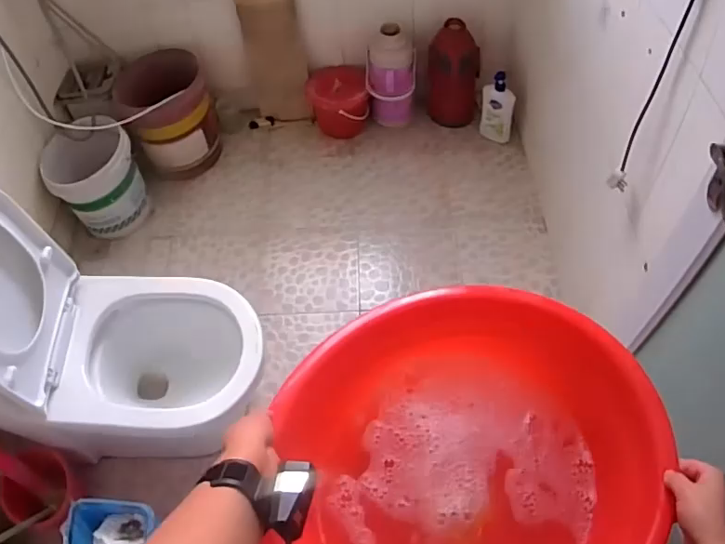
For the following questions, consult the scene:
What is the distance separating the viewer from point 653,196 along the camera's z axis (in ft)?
3.38

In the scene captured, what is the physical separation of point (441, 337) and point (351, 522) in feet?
0.87

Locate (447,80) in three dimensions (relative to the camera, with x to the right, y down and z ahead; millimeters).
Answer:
(306, -637, 1838)

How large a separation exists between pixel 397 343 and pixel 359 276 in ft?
3.12

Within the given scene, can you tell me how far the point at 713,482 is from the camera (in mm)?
477

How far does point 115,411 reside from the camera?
113.3 centimetres

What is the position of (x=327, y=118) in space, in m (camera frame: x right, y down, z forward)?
(-0.113, -0.533, 1.942)

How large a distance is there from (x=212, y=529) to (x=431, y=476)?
37.6 cm

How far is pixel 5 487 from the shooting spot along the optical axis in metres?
1.19

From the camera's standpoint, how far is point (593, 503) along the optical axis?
0.66 metres

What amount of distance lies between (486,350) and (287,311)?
96.2 centimetres

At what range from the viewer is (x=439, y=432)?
0.72m

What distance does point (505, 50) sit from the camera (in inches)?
70.42

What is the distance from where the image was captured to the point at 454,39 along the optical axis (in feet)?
5.75

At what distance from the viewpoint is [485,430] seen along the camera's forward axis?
2.361 ft

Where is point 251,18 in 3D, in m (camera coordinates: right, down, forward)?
(-0.345, -0.850, 1.749)
